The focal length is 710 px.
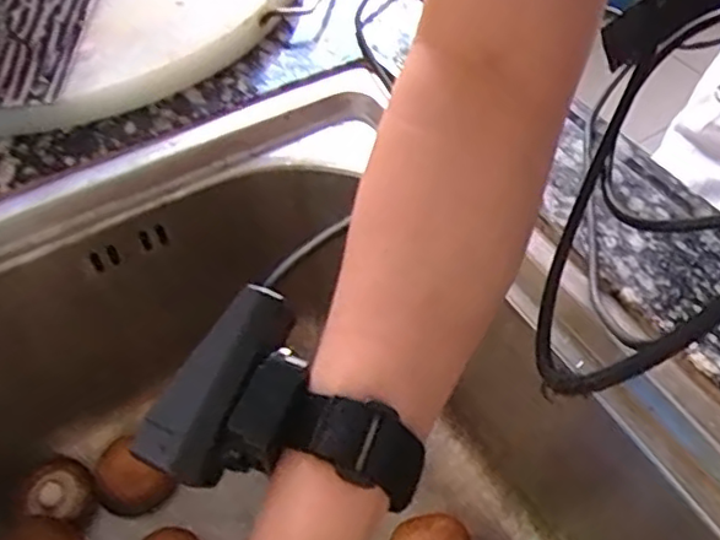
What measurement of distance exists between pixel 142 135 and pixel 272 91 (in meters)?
0.087

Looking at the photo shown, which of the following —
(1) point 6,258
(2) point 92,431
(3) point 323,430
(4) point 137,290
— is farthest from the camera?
(2) point 92,431

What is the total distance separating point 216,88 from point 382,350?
0.933 ft

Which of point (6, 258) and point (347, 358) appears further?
point (6, 258)

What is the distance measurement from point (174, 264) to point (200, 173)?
62 mm

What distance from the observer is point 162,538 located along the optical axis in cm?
45.8

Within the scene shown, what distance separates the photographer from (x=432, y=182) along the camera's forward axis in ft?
0.873

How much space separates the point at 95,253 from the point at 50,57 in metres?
0.128

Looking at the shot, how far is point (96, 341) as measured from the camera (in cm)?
46.0

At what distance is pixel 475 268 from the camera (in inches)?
10.60

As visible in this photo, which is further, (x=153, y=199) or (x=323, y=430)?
(x=153, y=199)

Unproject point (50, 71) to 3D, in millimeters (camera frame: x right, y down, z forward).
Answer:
(-187, -121, 439)

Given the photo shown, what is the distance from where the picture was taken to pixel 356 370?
25.3 centimetres

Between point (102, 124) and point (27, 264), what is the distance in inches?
3.84

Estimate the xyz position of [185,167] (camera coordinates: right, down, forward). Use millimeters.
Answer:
(-106, -63, 439)

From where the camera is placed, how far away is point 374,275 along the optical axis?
0.263 meters

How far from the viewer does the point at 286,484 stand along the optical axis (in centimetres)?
24.4

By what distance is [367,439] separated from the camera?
243 mm

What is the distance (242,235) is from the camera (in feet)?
1.531

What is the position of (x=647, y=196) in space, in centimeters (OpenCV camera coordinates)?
(16.3, -4.1, 38.7)

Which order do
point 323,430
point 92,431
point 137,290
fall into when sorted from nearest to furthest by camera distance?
point 323,430 → point 137,290 → point 92,431

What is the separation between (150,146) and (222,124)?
45 millimetres

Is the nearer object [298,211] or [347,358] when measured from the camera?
[347,358]
